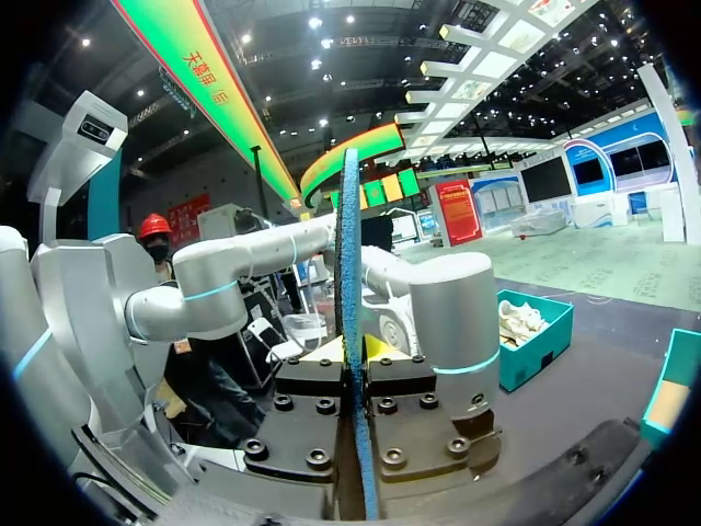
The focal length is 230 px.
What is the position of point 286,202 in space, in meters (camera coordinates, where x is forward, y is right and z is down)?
(8.258, -2.568, -1.869)

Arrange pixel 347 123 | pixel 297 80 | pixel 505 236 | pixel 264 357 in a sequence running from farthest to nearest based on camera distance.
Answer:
pixel 347 123, pixel 505 236, pixel 297 80, pixel 264 357

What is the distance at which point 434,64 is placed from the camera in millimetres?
4718

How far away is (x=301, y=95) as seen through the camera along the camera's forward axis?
5.54 meters

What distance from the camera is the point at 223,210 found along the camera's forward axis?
181.13 inches

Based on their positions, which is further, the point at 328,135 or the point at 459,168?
the point at 459,168

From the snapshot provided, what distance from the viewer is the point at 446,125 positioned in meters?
7.33

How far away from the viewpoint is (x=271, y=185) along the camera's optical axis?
7.92 metres

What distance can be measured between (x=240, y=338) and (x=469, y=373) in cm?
214.9

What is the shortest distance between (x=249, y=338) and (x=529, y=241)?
21.049ft

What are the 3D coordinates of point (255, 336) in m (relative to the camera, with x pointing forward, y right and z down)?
(2.032, -0.981, 0.833)

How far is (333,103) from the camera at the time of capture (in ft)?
20.25

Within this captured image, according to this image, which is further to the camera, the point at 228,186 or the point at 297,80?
the point at 228,186

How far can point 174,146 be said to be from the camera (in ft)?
16.87

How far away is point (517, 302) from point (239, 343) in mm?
2134

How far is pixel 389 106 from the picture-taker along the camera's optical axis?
6.68 m

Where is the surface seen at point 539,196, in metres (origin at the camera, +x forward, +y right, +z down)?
(5.470, 5.796, -1.752)

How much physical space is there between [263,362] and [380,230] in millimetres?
5726

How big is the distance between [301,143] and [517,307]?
8384mm

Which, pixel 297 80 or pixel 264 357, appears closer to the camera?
pixel 264 357

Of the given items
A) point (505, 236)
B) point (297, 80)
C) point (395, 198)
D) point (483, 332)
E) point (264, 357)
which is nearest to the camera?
point (483, 332)

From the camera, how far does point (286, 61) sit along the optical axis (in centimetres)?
417.2

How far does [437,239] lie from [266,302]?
21.719 feet
